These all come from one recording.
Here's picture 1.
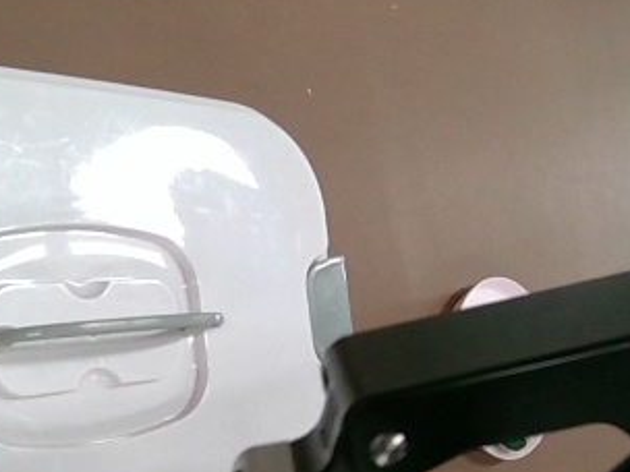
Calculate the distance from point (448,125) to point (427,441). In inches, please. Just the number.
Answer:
29.5
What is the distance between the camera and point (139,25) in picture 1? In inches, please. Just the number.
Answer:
23.6
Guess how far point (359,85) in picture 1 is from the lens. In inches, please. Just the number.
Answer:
29.9
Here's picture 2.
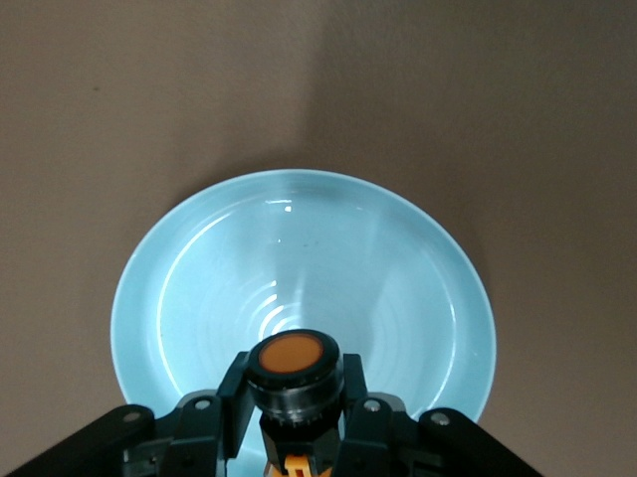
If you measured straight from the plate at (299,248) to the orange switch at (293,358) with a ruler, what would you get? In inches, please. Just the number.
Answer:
2.6
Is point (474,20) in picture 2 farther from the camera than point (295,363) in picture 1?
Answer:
no
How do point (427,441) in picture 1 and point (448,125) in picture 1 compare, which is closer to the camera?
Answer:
point (427,441) in picture 1
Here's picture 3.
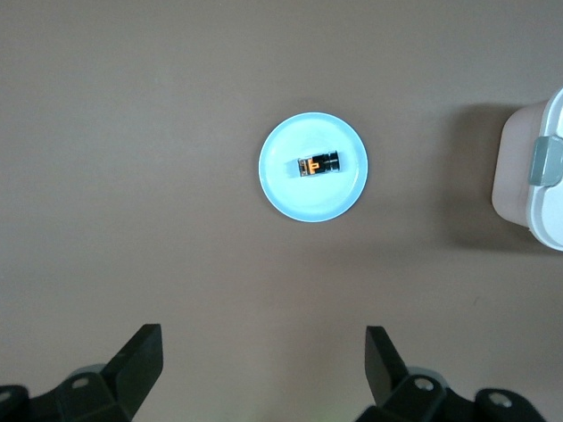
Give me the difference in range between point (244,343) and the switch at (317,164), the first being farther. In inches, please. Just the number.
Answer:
3.4
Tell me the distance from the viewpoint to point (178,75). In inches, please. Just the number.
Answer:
23.3
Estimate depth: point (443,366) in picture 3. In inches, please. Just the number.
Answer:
25.8
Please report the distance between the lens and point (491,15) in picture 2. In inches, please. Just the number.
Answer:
6.4
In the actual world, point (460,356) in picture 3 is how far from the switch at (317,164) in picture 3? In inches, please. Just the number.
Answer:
18.3
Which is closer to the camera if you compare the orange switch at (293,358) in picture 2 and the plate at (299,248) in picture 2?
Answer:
orange switch
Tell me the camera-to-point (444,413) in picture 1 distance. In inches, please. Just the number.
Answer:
4.7
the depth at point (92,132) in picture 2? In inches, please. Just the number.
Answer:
7.2
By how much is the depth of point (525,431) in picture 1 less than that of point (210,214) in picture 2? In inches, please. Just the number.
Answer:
2.2
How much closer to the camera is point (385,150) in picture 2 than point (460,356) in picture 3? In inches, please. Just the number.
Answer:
18.7
